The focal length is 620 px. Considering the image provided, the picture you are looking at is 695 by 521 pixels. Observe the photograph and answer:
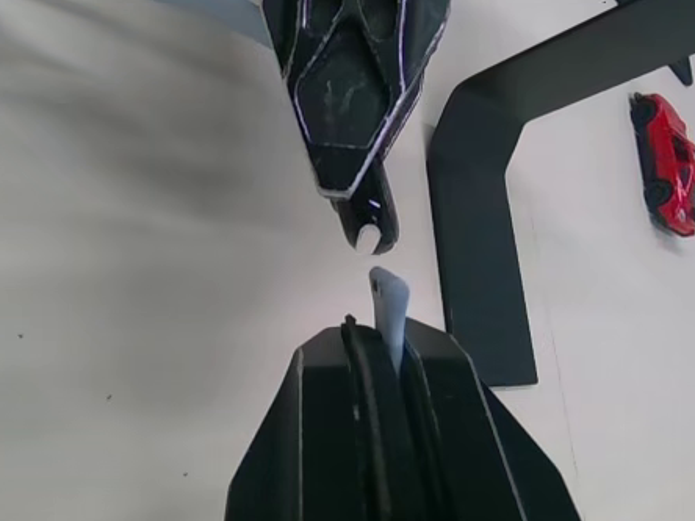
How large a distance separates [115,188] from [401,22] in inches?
3.56

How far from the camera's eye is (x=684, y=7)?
0.199 meters

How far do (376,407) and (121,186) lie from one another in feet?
0.353

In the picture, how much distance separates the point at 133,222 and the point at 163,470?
61mm

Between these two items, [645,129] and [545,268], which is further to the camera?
[645,129]

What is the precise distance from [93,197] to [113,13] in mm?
54

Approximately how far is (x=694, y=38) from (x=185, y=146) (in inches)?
6.76

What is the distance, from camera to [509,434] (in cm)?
6.9

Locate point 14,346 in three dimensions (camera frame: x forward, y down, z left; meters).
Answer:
(0.124, 0.018, 0.070)

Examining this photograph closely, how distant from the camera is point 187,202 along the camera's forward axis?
0.163 meters

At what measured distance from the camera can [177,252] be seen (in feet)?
0.518

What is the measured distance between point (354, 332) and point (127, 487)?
82mm

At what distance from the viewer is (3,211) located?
0.129 metres

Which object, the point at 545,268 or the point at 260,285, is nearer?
the point at 260,285

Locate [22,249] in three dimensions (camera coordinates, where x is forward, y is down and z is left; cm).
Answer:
(13.0, -0.2, 7.2)

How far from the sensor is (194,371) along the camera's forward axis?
0.499ft

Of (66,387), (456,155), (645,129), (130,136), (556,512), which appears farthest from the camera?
(645,129)

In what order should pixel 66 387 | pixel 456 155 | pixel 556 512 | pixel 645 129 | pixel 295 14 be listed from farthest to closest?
pixel 645 129 → pixel 456 155 → pixel 66 387 → pixel 295 14 → pixel 556 512

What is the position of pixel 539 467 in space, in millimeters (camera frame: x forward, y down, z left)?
(66, 22, -20)

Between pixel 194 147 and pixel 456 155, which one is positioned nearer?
pixel 194 147

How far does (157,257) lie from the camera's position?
0.153 m

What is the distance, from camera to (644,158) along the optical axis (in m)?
0.427

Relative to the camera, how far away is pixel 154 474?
0.138 meters
